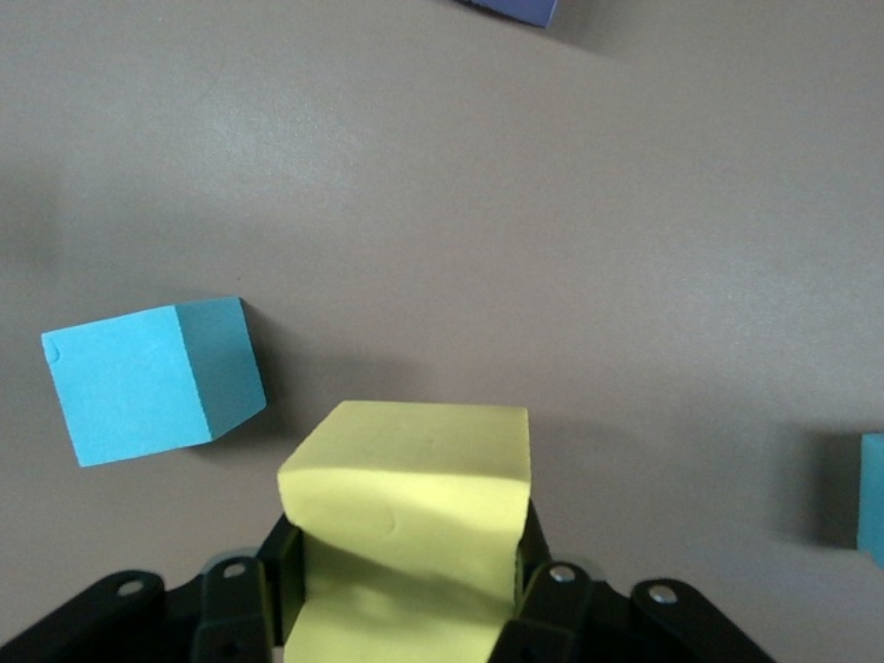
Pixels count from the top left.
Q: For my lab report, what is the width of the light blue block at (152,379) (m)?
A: 0.059
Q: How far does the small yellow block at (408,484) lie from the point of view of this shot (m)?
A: 0.127
